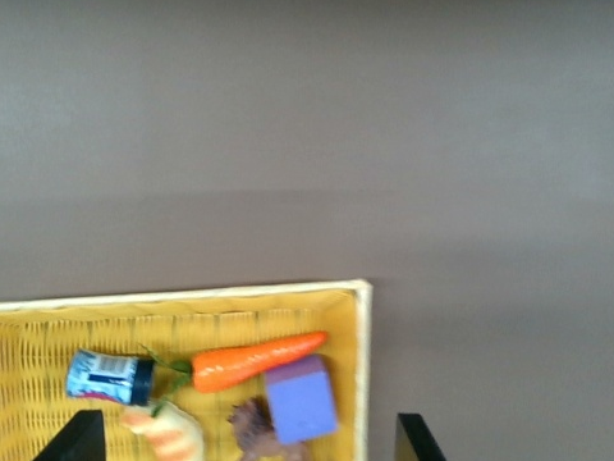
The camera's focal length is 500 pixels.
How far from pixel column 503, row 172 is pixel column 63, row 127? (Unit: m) approximately 0.455 m
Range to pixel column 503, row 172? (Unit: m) approximately 0.534 m
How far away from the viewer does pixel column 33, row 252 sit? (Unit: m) approximately 0.494 m
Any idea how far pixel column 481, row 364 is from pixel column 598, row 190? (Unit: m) approximately 0.228 m
